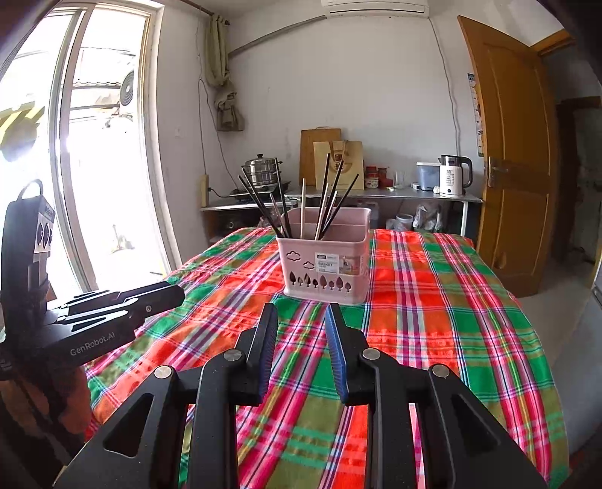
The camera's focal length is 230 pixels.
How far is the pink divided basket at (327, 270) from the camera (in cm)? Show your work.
Actual size ≈ 14.6 cm
Edge pixels: (279, 254), (368, 256)
Size in pixels = √((368 − 279)² + (256 − 254)²) = 89 px
Distance = focal length × actual size / size in pixels = 230 × 14.6 / 89 = 37.7 cm
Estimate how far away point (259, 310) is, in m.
0.38
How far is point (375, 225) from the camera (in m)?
1.57
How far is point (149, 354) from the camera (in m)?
0.28
